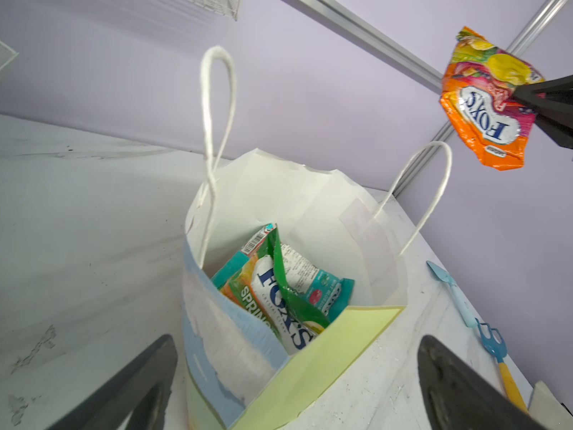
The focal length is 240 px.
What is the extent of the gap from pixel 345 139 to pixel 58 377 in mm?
764

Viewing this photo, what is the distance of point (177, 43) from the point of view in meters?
0.491

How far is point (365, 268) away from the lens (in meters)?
0.280

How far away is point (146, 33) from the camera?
0.469 m

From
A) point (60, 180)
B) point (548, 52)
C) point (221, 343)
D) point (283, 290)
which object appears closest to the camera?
point (221, 343)

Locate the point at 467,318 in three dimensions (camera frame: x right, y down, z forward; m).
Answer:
(0.485, 0.257, 0.616)

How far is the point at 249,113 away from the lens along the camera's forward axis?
0.626 m

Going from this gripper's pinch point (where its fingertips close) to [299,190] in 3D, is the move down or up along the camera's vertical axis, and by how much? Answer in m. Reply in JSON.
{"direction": "up", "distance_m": 0.079}

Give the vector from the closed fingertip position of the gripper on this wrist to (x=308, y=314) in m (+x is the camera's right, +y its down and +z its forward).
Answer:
(0.015, 0.035, 0.123)

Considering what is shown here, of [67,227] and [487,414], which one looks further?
[67,227]

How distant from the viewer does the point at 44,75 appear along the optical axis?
47.8 cm

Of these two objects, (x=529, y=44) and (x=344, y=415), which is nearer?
(x=344, y=415)

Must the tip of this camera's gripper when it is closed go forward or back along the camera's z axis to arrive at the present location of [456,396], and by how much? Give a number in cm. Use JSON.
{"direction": "back", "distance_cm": 2.4}

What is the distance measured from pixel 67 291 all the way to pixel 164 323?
0.129m

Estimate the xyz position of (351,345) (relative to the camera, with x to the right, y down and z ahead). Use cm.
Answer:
(5.3, 9.9, 19.3)

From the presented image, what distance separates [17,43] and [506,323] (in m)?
1.264

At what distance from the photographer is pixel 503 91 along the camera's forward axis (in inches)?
10.93

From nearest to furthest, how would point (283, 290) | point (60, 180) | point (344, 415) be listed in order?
1. point (283, 290)
2. point (344, 415)
3. point (60, 180)

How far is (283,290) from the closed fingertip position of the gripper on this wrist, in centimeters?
12.6

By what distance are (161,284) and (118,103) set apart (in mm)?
397

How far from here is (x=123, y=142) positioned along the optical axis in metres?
0.555

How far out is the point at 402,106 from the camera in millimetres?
728

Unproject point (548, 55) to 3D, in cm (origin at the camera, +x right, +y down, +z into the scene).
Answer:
(72.5, -41.1, 61.3)

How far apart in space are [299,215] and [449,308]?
1.844ft

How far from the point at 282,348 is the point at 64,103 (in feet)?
2.161

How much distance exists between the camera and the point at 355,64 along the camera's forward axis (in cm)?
60.2

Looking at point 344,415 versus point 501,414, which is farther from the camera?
point 344,415
